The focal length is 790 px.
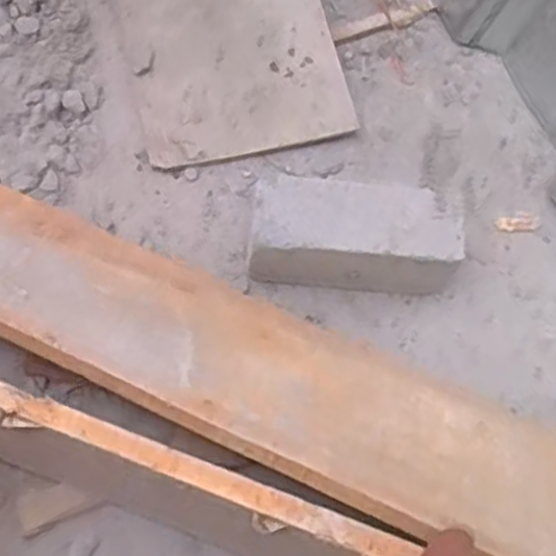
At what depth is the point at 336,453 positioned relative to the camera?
2.109 feet

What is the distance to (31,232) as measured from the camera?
73.1cm

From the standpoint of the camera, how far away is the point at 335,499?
2.038 feet

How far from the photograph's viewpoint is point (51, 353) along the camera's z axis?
2.093 ft

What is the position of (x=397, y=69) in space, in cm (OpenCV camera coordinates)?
(13.8, -24.1, 90.6)

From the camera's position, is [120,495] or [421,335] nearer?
[120,495]

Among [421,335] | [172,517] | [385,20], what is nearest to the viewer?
[172,517]

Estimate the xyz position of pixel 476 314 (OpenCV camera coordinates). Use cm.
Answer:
(19.9, 3.6, 81.3)

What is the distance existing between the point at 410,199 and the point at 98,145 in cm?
33.6

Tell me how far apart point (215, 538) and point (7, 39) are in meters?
0.57

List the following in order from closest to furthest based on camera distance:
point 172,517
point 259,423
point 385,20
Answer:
point 259,423 → point 172,517 → point 385,20

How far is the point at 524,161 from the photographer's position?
2.869ft

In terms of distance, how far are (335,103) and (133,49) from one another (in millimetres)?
231

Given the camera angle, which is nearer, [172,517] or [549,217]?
[172,517]

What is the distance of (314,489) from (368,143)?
1.310 ft

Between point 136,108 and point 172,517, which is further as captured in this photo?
point 136,108

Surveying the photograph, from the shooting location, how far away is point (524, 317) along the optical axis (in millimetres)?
820

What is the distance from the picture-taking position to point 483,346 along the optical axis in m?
0.80

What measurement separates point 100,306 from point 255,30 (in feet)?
1.26

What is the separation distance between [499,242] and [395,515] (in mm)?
347

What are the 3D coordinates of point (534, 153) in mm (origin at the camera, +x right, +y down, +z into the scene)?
(283, -138, 879)

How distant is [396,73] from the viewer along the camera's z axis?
90.4 cm

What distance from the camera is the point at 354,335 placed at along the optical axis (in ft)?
2.55
